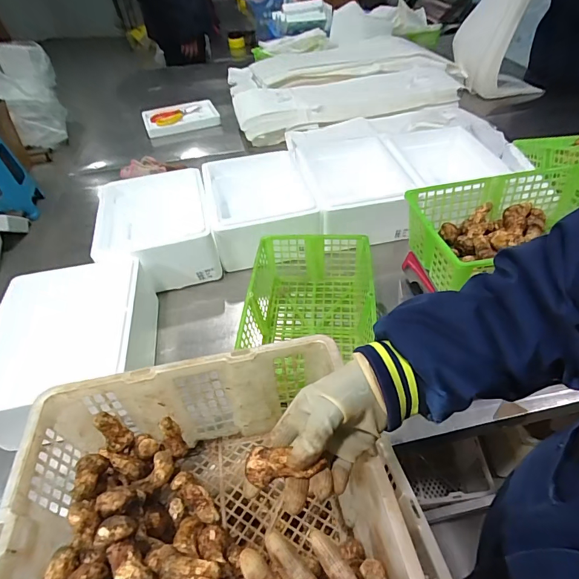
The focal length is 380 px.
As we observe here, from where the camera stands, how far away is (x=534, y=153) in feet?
2.924

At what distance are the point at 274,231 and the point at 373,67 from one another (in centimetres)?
91.1

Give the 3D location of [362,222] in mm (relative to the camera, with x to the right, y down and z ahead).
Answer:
(164, -142, 857)

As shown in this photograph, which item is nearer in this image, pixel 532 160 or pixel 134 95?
pixel 532 160

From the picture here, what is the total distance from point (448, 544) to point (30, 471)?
42.23 inches

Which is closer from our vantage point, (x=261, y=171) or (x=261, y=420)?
(x=261, y=420)

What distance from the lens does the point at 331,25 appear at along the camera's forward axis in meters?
1.603

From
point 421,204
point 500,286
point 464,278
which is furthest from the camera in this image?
point 421,204

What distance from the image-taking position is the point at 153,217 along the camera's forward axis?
3.181 feet

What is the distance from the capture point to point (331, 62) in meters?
1.411

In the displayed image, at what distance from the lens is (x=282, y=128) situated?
1.241m

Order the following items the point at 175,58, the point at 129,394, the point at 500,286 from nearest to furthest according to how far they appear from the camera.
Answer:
1. the point at 500,286
2. the point at 129,394
3. the point at 175,58

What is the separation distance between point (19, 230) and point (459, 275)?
232.8cm

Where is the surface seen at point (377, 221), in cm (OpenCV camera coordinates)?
(19.9, -14.6, 86.0)

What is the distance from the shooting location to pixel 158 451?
476mm

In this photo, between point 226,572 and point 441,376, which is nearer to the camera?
point 441,376

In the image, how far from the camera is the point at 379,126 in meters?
1.217

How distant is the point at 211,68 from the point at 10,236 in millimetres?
1383

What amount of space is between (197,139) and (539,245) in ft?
4.020

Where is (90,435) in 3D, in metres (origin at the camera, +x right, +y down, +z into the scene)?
(-0.256, 0.192, 0.491)

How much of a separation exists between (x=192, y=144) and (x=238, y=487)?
3.793 ft

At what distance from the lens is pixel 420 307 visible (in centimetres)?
34.5

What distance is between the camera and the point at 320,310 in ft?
2.499
